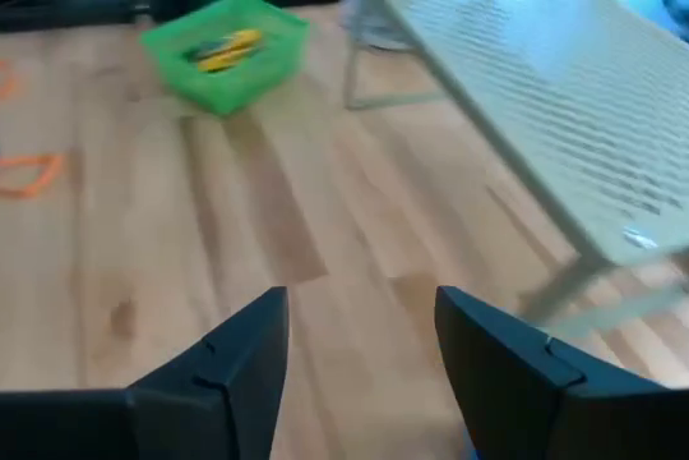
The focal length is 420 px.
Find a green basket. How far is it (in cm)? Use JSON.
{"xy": [225, 90], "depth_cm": 41.4}
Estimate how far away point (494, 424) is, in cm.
7.7
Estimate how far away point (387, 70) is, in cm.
52.6
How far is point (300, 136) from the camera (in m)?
0.433
